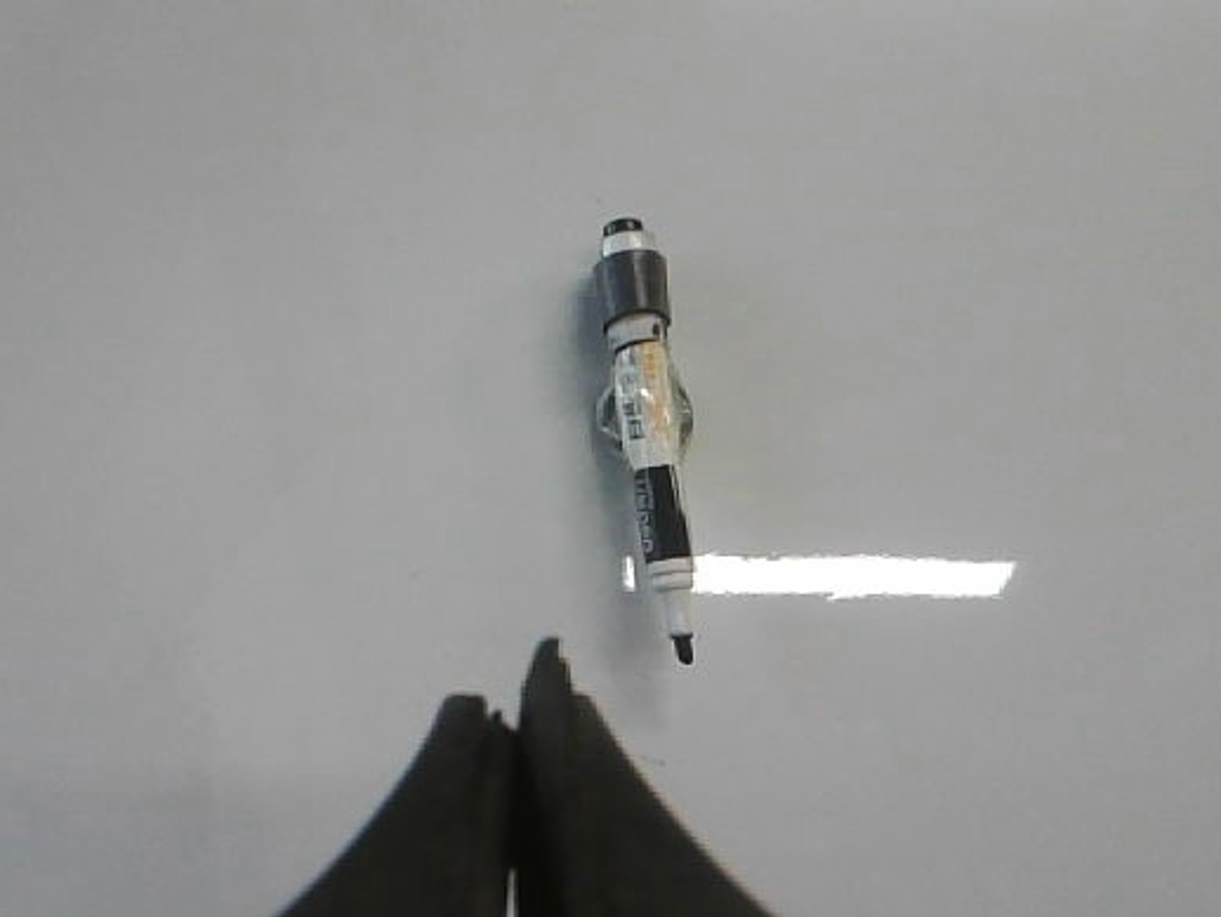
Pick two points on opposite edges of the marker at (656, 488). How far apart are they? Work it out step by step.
Physical span ≈ 13.6 cm
Edge pixels: (611, 222), (687, 663)
Span in the image = √((687 − 611)² + (663 − 222)²) = 448 px
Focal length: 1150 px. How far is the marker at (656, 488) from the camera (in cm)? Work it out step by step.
Depth = focal length × physical span / span in the image = 1150 × 13.6 / 448 = 34.9 cm
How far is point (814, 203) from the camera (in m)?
0.379
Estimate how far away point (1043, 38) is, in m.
0.385
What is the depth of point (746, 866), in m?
0.352
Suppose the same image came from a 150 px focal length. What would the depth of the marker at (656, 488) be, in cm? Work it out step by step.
Depth = focal length × physical span / span in the image = 150 × 13.6 / 448 = 4.6 cm
